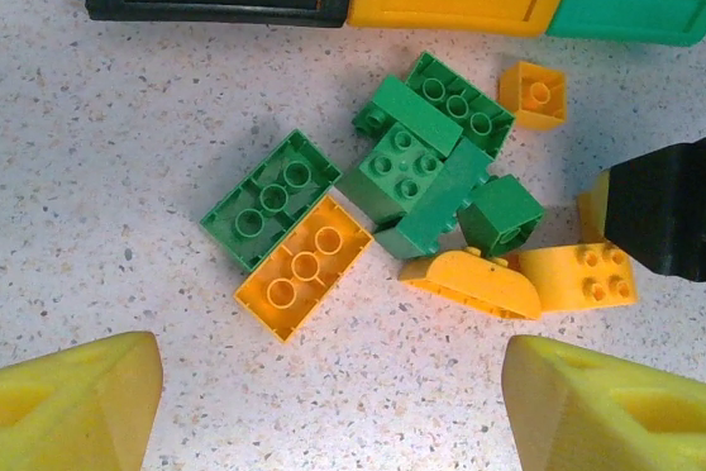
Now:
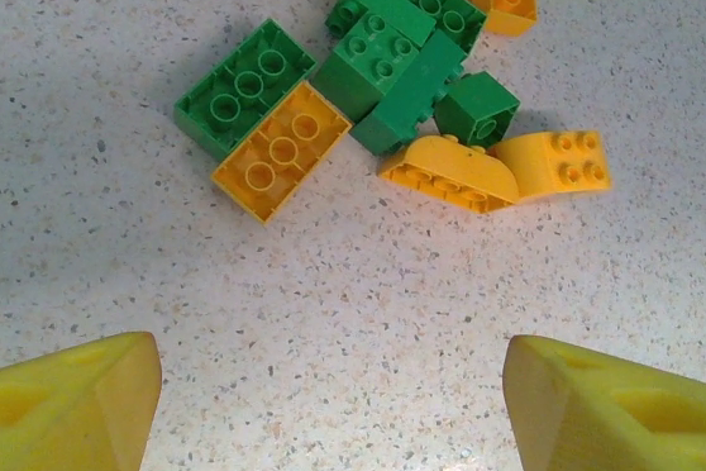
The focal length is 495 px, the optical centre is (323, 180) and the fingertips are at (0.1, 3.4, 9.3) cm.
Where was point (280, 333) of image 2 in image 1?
[296, 444]
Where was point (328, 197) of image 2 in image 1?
[348, 303]
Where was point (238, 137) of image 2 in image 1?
[261, 254]
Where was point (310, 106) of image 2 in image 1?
[334, 219]
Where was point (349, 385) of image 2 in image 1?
out of view
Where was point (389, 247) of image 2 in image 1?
[407, 354]
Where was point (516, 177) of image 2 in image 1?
[539, 292]
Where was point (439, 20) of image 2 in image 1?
[466, 124]
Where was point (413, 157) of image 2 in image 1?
[434, 274]
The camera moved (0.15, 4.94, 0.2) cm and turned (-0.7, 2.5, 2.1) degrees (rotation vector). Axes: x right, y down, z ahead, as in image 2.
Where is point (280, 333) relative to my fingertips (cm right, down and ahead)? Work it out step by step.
Same point in image 1: (296, 444)
Lens distortion: small
With the camera's turn undone = (296, 444) rotated by (0.7, -2.5, -2.1) degrees = (284, 438)
Shift in y = 438 - 333 = 105 px
Pixels from centre = 438 - 180 = 258 px
Depth = (focal length * move down - pixels from centre * move ahead) / shift = (495 * 4.94 - 258 * 0.2) / 105 = (2445.3 - 51.6) / 105 = 2393.7 / 105 = 22.8 cm
Right of the camera = (x - centre x) * depth / focal length = (280 - 323) * 22.8 / 495 = -2.0 cm
Down from the camera = (y - centre y) * depth / focal length = (333 - 180) * 22.8 / 495 = 7.0 cm
From the fingertips = (right, down, depth) - fingertips = (-2.0, 7.0, 22.8) - (0.1, 3.4, 9.3) = (-2.1, 3.6, 13.5) cm
Between the fingers? no
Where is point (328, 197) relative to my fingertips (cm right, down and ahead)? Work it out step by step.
Same point in image 1: (348, 303)
Lens distortion: small
With the camera's turn undone = (348, 303) rotated by (0.7, -2.5, -2.1) degrees = (331, 296)
Shift in y = 296 - 197 = 99 px
Pixels from centre = 296 - 180 = 116 px
Depth = (focal length * move down - pixels from centre * move ahead) / shift = (495 * 4.94 - 116 * 0.2) / 99 = (2445.3 - 23.2) / 99 = 2422.1 / 99 = 24.5 cm
Right of the camera = (x - centre x) * depth / focal length = (328 - 323) * 24.5 / 495 = 0.2 cm
Down from the camera = (y - centre y) * depth / focal length = (197 - 180) * 24.5 / 495 = 0.8 cm
From the fingertips = (right, down, depth) - fingertips = (0.2, 0.8, 24.5) - (0.1, 3.4, 9.3) = (0.1, -2.6, 15.2) cm
Between the fingers? no
